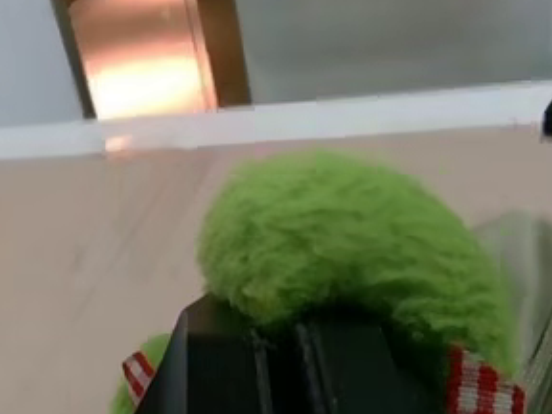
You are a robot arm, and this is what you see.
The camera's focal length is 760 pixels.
How much farther from the camera is point (75, 367) than point (436, 290)?
32.0 cm

How far does point (158, 286) lie from the point of view of this shot?
46.5 cm

Of point (29, 50) and point (489, 299), which has the smaller depth?
point (489, 299)

How far from the camera would you say point (462, 273) is?
8.4 cm

Where along the depth axis is point (345, 175), counting from the camera?
8.4 cm

